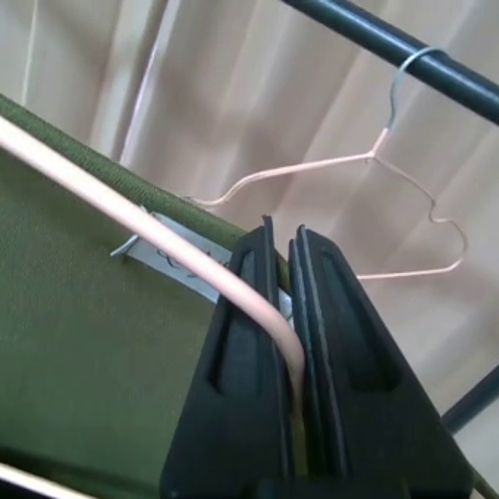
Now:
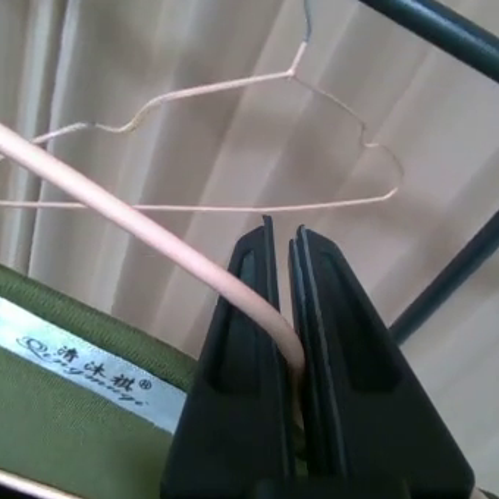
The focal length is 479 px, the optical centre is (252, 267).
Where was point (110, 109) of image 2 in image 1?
[174, 169]
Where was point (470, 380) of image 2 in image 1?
out of view
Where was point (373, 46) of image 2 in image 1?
[436, 123]
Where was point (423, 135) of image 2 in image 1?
[484, 209]
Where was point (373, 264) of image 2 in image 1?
[427, 333]
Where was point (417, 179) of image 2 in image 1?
[477, 251]
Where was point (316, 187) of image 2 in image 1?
[372, 253]
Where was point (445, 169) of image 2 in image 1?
out of view
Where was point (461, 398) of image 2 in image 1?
out of view
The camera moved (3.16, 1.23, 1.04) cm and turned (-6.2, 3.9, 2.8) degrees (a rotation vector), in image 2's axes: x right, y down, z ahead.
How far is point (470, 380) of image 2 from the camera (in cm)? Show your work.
In image 1: out of view, so can't triangulate
Depth by eye ~ 76.4 cm
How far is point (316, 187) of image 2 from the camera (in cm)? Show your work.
In image 1: (372, 253)
Lens distortion: small
With the camera's turn undone = (372, 253) rotated by (6.2, -3.9, -2.8) degrees = (337, 196)
Disparity in x = 337 - 316 = 21 px
Pixels from centre = 337 - 252 = 85 px
Depth = (focal length * move right - pixels from centre * move ahead) / disparity = (479 * 3.16 - 85 * 1.04) / 21 = (1513.64 - 88.4) / 21 = 1425.24 / 21 = 67.9 cm
